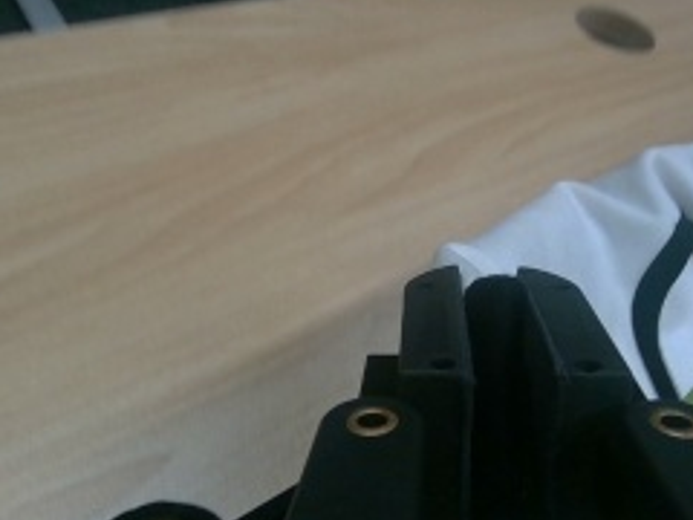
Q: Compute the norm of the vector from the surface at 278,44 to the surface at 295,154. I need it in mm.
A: Somewhere around 76 mm.
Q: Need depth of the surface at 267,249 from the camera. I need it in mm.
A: 214 mm from the camera.
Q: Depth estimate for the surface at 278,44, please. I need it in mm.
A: Somewhere near 295 mm.
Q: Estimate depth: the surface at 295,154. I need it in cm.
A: 24.7 cm, roughly.
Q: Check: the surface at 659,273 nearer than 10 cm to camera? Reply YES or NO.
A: NO
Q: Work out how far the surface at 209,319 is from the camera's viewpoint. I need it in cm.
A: It's 19.4 cm away.
